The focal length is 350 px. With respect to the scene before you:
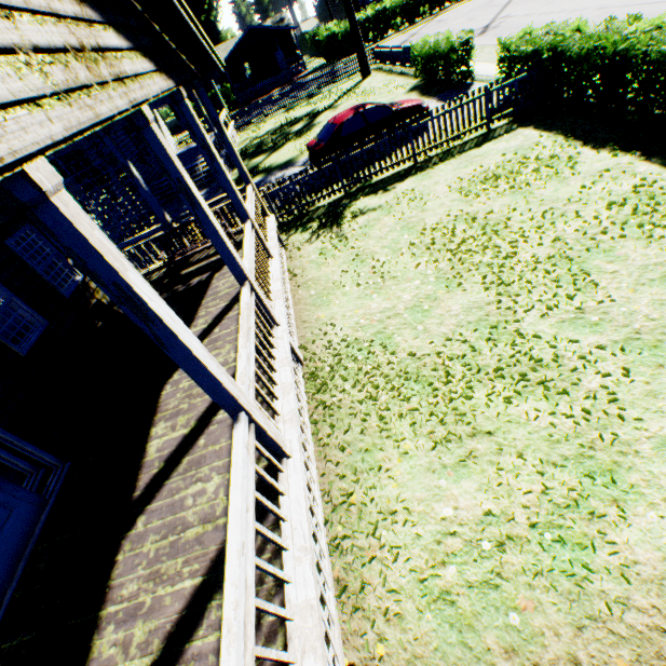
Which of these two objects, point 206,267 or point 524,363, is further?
point 206,267

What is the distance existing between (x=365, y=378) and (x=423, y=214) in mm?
5278

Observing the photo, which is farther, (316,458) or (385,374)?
(385,374)

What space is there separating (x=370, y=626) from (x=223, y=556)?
1654 mm

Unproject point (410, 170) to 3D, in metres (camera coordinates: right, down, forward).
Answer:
(2.54, -5.33, 11.24)

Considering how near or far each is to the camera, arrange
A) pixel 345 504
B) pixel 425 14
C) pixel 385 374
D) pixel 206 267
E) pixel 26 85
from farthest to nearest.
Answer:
pixel 425 14, pixel 206 267, pixel 385 374, pixel 345 504, pixel 26 85

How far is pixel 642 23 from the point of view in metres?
8.00

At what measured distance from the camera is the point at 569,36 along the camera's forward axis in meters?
9.61

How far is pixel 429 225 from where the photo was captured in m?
8.53

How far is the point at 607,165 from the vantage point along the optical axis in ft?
25.0

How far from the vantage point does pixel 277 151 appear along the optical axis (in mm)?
19655

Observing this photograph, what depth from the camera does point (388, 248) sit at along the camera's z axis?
8.43m

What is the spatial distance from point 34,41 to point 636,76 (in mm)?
11167

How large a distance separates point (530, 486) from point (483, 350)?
207 cm

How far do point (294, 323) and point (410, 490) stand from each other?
4.26 metres

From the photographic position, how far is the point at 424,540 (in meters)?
3.95

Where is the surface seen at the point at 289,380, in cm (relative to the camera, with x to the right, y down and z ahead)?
(-61, 67, 491)

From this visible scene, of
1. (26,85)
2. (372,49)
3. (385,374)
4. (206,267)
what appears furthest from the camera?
(372,49)

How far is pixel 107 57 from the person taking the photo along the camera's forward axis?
3412mm

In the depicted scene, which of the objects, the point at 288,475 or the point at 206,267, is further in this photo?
the point at 206,267

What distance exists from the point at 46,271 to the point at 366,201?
9449 millimetres

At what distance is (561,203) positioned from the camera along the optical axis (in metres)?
7.28

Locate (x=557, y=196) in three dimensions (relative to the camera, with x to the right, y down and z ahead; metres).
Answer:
(4.86, -2.95, 7.48)
